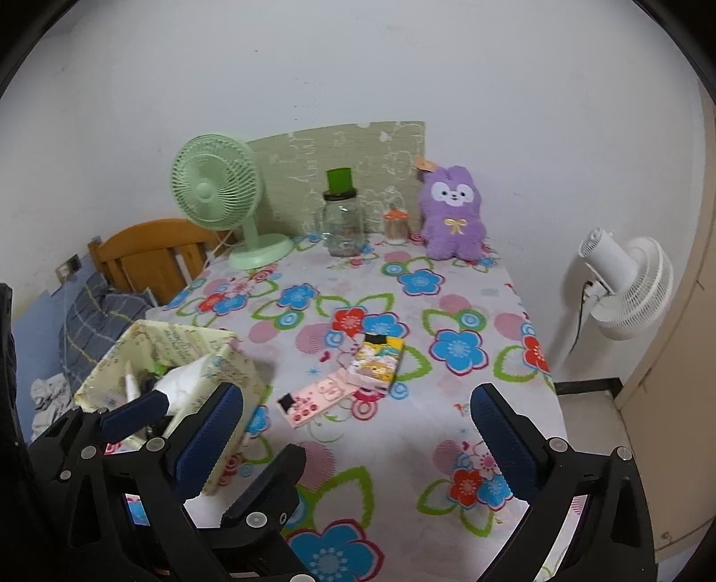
1. Guess how far the object @ (378,361) is from the lens. Report lengths in centimeters. Roughly is fine.
31
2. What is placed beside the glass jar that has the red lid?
The large glass jar's lid is green, not red.
3. Does a 3 centimeters opening suffice to grasp the object @ (378,361) across its width? Yes or no?
No
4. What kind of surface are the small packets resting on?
A table covered with a floral tablecloth.
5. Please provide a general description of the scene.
The photo shows a table in a room, with a green fan, a glass jar, a smaller container and a purple plush toy arranged near the wall. Small colourful packets lie near the middle of the table, and a patterned open container holding various items stands to the left. A white fan is mounted on the wall to the right, and dark gripper parts are visible in the foreground.
